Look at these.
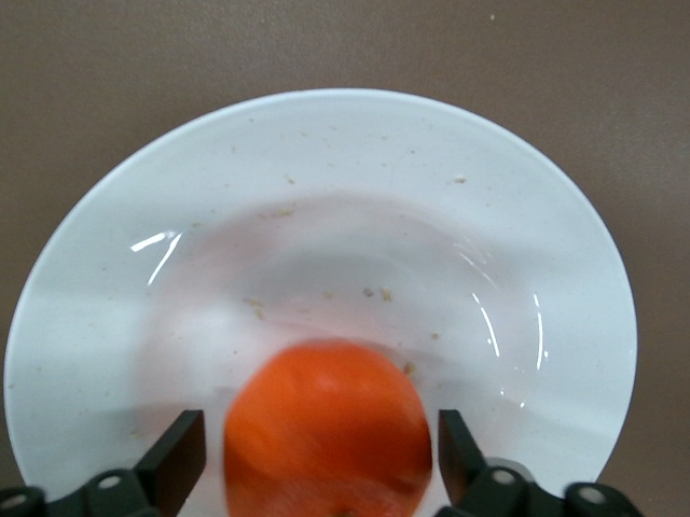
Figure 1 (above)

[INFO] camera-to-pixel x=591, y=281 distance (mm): 160
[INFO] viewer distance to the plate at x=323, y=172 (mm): 147
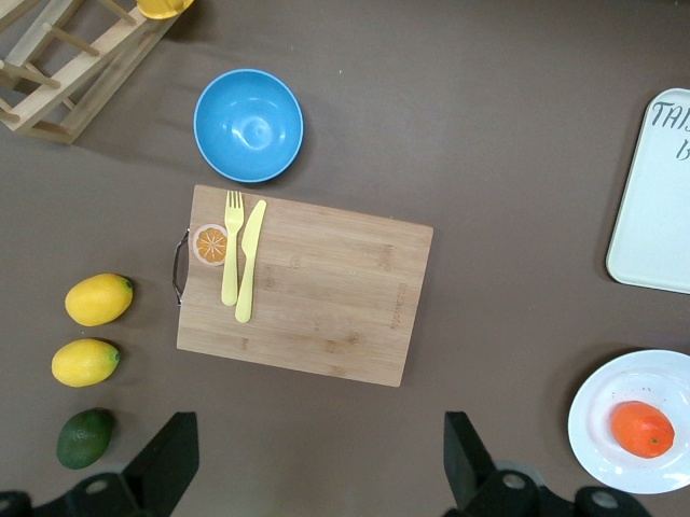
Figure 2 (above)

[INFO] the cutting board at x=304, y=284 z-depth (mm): 584
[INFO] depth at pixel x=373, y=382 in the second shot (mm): 610
